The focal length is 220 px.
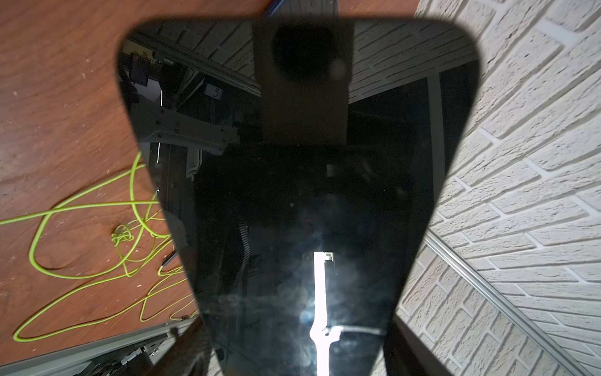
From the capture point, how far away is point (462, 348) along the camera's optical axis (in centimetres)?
69.8

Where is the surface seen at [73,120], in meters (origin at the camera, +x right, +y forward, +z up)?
(-0.143, 0.138, 0.040)

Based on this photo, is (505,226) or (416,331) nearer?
(505,226)

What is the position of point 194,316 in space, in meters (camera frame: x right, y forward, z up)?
(-0.310, 0.636, -0.351)

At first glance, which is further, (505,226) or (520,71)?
(505,226)

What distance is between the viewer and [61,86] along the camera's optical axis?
0.409ft

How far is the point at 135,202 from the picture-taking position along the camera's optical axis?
214mm

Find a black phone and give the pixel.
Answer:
[295,193]

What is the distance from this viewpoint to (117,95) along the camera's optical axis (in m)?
0.147

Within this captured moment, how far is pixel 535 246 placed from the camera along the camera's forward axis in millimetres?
540

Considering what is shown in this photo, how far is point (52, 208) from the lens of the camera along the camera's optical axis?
0.531 feet

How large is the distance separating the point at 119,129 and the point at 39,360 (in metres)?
0.328

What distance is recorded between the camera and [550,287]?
1.932 feet

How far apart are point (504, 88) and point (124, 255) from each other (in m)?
0.609

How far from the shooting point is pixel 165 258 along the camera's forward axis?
1.061 feet

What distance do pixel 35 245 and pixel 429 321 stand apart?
0.908 metres

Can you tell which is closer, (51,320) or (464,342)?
(51,320)

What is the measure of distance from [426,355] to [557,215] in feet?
2.023
